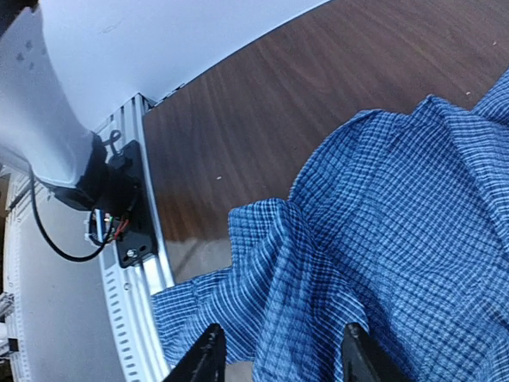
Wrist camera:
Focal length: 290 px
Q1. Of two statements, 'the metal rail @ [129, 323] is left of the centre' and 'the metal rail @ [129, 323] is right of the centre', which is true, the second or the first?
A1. The first.

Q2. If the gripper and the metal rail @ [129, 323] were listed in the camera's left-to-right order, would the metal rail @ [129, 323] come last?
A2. No.

